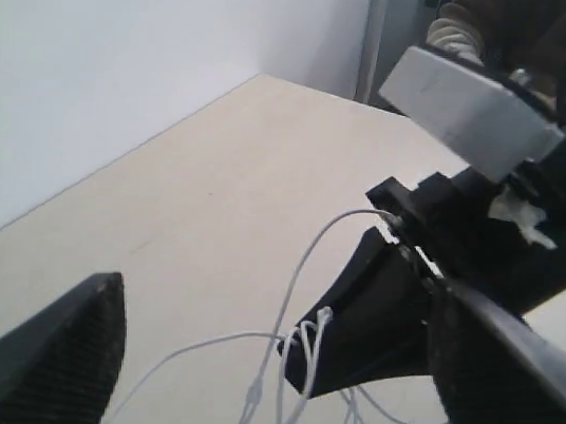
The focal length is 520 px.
the spot at (117,267) farther than the spot at (511,214) by = 13 inches
spatial distance the spot at (117,267) to the spot at (459,40) = 34 inches
depth of the spot at (231,290) = 21 inches
farther target (the spot at (309,304), the spot at (377,418)) = The spot at (309,304)
the spot at (459,40)/the spot at (268,181) closer to camera = The spot at (268,181)
